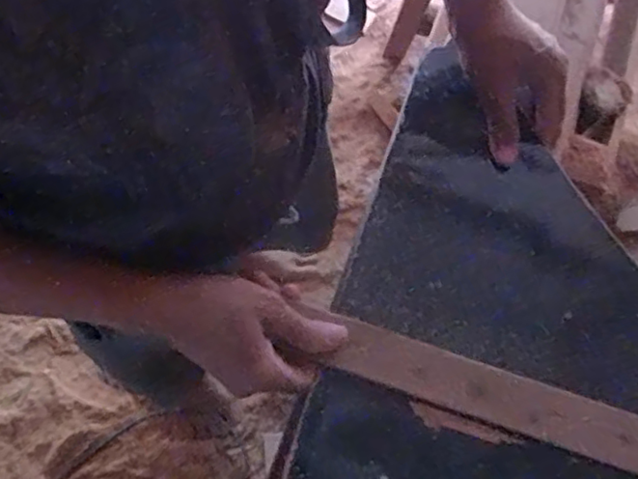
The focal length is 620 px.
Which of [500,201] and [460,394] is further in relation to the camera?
[500,201]

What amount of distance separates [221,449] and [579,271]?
0.81 metres

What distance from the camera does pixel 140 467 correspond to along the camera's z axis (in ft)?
3.66

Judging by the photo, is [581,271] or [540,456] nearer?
[540,456]

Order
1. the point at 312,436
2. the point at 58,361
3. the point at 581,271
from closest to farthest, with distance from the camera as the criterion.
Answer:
the point at 312,436, the point at 581,271, the point at 58,361

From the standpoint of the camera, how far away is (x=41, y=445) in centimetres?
112.3

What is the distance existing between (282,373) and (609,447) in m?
0.24

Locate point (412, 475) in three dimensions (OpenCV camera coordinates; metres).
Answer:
(0.066, 0.170, 0.454)

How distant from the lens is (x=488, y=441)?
0.47 meters

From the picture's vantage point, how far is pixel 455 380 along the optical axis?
46.7cm

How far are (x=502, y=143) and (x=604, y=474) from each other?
0.857 feet

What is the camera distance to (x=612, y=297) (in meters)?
0.50

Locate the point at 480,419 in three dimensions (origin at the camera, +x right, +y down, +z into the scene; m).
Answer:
(0.116, 0.130, 0.461)

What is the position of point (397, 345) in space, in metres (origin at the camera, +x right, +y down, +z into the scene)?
(0.057, 0.079, 0.473)

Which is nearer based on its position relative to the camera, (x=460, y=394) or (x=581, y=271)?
(x=460, y=394)

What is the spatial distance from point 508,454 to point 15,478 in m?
0.98

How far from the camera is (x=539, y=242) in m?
0.52

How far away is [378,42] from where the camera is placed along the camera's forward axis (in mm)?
1420

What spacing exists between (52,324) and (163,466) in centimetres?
35.2

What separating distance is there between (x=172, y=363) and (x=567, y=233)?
868mm

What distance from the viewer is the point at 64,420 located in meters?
1.14

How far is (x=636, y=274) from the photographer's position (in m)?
0.51

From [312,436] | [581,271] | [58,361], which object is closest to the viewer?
[312,436]
